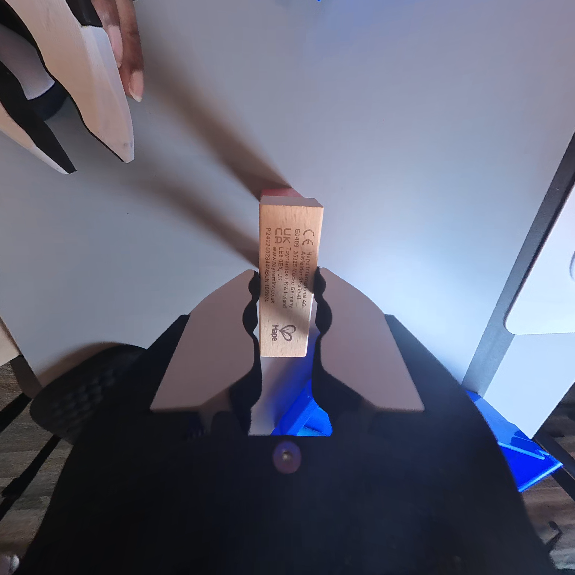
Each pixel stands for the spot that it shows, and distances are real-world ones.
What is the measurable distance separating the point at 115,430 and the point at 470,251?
32.5 cm

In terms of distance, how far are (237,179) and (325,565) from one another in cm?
23.0

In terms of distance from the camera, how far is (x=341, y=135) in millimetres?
205

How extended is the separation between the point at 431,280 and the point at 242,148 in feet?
0.797

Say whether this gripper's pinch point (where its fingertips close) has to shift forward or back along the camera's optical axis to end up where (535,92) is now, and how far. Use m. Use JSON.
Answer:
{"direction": "forward", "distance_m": 0.058}

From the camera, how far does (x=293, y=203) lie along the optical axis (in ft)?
0.369

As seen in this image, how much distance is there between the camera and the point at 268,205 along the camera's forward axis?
0.354 ft

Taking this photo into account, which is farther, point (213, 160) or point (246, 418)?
point (246, 418)

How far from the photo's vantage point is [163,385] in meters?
0.068

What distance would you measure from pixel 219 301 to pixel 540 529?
451.0 cm

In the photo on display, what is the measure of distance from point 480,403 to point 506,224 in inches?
9.70

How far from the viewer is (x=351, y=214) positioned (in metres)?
0.236

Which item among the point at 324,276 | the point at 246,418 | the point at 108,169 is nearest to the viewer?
the point at 324,276

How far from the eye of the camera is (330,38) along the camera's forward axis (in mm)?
177

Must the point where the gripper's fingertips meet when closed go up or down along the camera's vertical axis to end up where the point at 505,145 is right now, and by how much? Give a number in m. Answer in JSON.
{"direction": "up", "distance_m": 0.120}

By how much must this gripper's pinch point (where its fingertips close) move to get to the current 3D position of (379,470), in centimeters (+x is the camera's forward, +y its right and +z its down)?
(-9.7, 1.8, 4.4)

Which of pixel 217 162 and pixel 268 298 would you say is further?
pixel 217 162

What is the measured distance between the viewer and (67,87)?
0.362ft

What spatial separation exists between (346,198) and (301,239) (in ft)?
0.452

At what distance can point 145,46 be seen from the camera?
17.1cm

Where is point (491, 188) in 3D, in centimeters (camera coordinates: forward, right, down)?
(23.5, 19.9, -9.6)

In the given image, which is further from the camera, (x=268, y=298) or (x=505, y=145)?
(x=505, y=145)

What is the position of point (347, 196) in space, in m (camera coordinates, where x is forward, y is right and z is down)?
(0.228, 0.056, -0.086)

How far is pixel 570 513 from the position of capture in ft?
8.166

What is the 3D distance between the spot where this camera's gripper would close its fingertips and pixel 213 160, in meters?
0.133

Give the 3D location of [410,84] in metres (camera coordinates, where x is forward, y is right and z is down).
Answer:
(0.193, 0.099, -0.162)

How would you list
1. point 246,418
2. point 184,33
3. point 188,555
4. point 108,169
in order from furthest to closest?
point 246,418 > point 108,169 > point 184,33 > point 188,555
